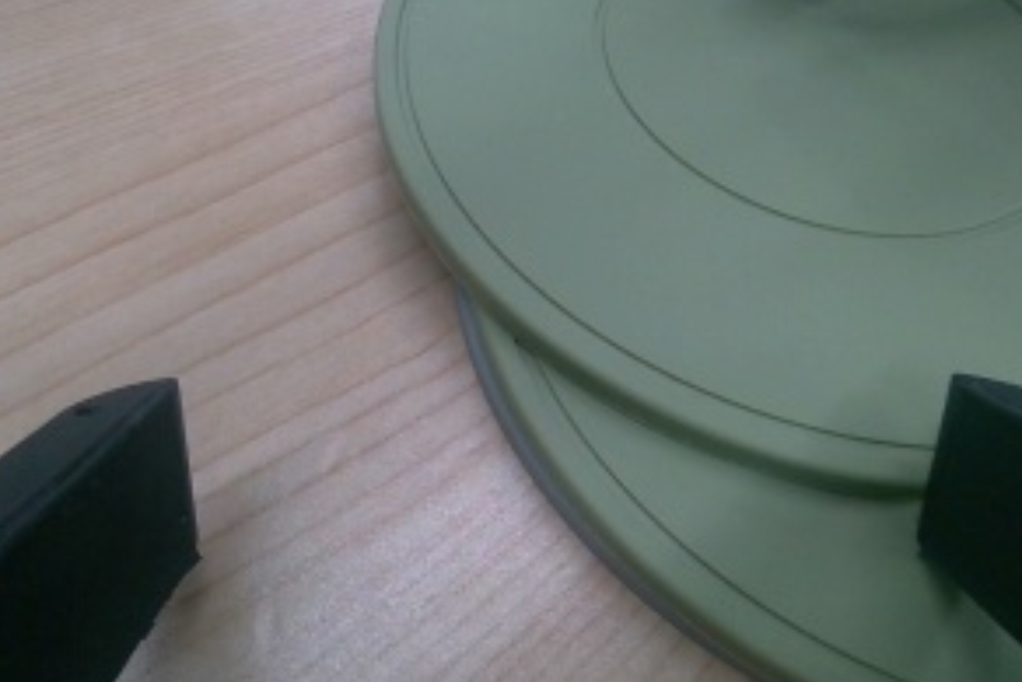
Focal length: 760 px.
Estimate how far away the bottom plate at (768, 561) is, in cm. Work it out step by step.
Actual span ≈ 2.5 cm
Edges: (747, 671), (826, 492)
Span in pixels = √((826 − 747)² + (671 − 492)²) = 196 px
Distance from the camera = focal length × actual span ÷ span in pixels = 760 × 2.5 ÷ 196 = 9.7 cm
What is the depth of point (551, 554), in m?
0.104
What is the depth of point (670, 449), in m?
0.100
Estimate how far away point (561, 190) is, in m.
0.116
